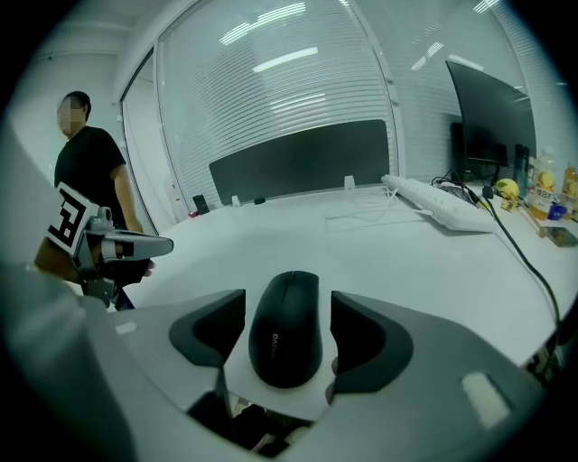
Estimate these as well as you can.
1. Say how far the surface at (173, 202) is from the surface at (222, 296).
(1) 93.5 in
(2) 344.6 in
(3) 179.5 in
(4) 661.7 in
(1) 93.5 in
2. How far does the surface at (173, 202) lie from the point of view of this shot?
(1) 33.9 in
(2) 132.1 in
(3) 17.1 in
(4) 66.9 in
(4) 66.9 in
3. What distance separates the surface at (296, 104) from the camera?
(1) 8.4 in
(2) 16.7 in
(2) 16.7 in
